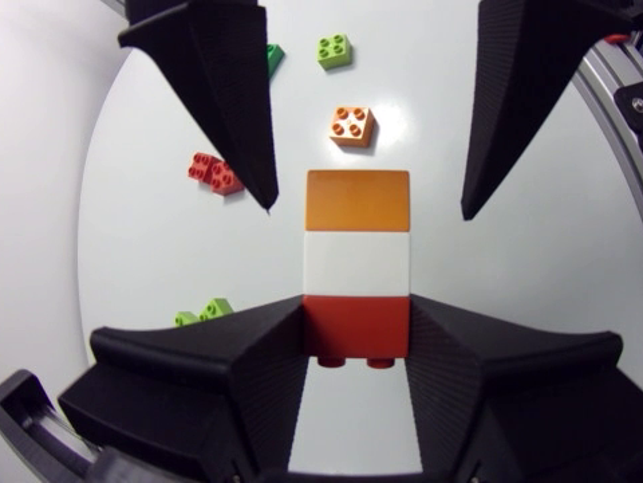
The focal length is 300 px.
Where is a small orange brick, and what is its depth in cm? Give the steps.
Position in the image: (351, 126)
Endpoints: (331, 127), (374, 127)
Apparent size = 374 - 331 = 43 px
Physical size: about 3.7 cm
Distance from the camera = focal length * physical size / apparent size = 300 * 3.7 / 43 = 25.8 cm
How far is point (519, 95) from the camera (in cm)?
6.1
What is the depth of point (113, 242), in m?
0.392
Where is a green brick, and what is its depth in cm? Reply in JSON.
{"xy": [334, 46], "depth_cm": 28.0}
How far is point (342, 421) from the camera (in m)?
0.222
